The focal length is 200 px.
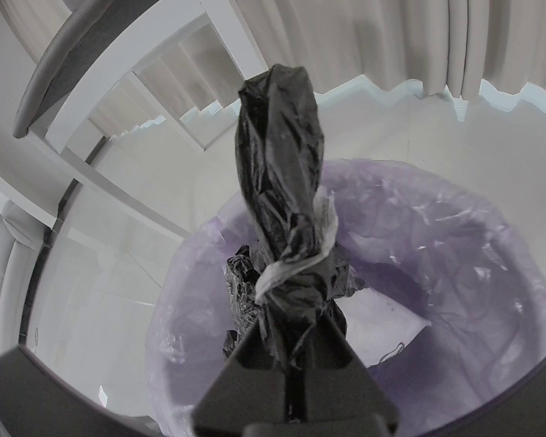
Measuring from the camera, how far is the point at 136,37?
0.133 m

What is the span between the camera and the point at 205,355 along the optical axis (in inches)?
4.87

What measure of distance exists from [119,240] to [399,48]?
112.4 cm

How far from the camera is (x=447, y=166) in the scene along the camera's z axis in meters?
0.294

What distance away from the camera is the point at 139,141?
1210mm

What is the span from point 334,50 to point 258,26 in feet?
0.818

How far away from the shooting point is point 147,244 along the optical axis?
59.4 centimetres

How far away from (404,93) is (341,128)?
0.224 m

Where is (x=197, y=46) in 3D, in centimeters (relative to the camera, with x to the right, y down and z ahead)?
(-28.6, -59.5, 52.6)

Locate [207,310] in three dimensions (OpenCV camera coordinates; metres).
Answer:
(-0.048, 0.067, 0.136)

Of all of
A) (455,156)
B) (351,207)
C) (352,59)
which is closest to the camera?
(351,207)

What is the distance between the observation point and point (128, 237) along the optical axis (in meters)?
0.677

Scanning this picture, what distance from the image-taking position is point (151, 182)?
30.75 inches

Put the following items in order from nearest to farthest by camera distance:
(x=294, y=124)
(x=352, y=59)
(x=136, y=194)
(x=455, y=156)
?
1. (x=294, y=124)
2. (x=455, y=156)
3. (x=352, y=59)
4. (x=136, y=194)

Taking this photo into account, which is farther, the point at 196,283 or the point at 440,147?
the point at 440,147

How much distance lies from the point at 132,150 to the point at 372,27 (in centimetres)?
152.6

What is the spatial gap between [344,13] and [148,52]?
1.570ft

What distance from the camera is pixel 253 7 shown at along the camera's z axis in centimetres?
38.0

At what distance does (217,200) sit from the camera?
0.528 metres

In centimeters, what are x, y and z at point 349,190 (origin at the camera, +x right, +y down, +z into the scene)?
(4.9, -1.8, 12.2)

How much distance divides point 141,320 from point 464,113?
3.223ft

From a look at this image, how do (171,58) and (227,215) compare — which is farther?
(171,58)

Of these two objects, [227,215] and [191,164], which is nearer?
[227,215]
